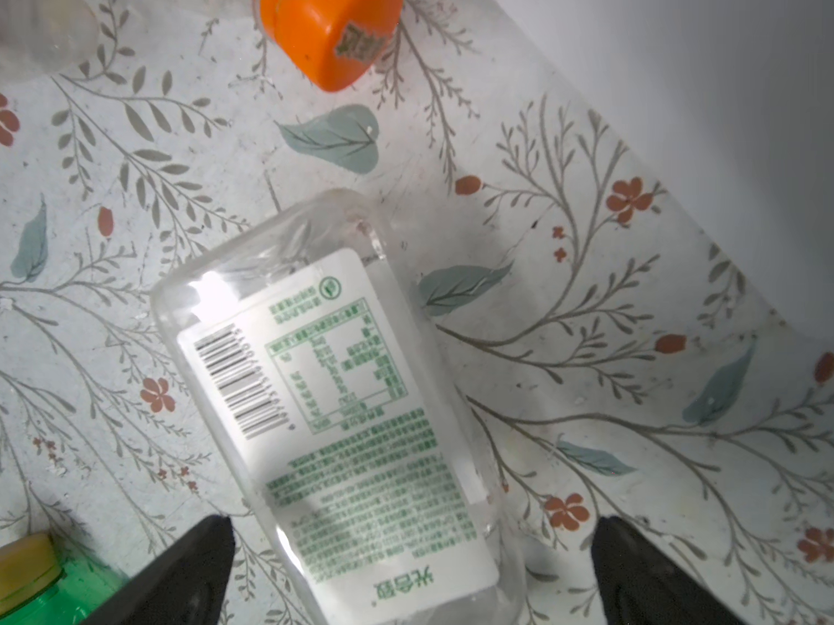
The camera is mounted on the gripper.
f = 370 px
(1) Is it true that the green bottle @ (17, 596) is closer to the camera than the white plastic bottle @ (298, 335)?
Solution: no
(2) Considering only the green bottle @ (17, 596) and the white plastic bottle @ (298, 335), is the green bottle @ (17, 596) in the background or the foreground?
Solution: the background
(3) To push the white plastic bottle @ (298, 335) away from the green bottle @ (17, 596), which side of the white plastic bottle @ (298, 335) does my hand go on, left or right, from the camera's view?
Solution: left
(4) To slide the green bottle @ (17, 596) until it touches the white plastic bottle @ (298, 335), which way, left or right, must the green bottle @ (17, 596) be pushed as seen in the image?
Solution: right
